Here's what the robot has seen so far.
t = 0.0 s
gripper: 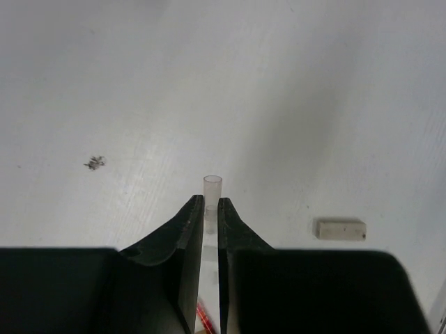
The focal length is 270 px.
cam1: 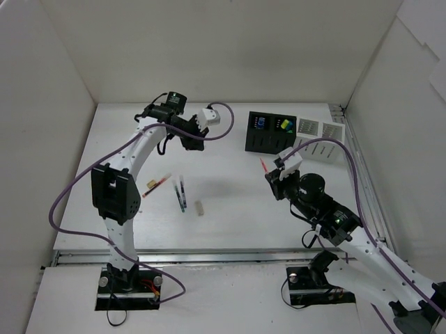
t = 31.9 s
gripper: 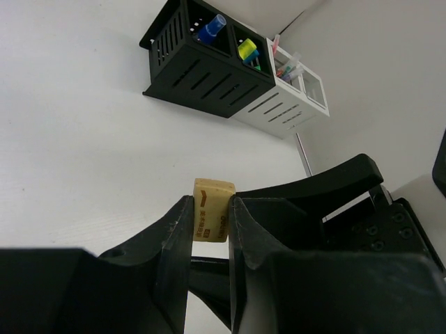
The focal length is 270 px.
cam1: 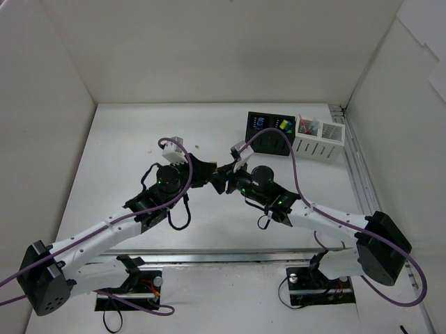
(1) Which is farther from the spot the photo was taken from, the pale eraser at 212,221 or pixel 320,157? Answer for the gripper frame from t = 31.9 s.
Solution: pixel 320,157
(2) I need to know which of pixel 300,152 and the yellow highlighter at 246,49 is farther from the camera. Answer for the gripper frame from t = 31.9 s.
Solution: pixel 300,152
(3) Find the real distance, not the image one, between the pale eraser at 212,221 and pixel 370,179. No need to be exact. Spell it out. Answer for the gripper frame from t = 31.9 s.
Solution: ninety-two millimetres
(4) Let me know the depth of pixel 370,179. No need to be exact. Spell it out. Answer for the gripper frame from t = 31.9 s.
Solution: one hundred fifty-four millimetres
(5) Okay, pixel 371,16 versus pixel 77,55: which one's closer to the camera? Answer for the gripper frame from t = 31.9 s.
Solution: pixel 77,55
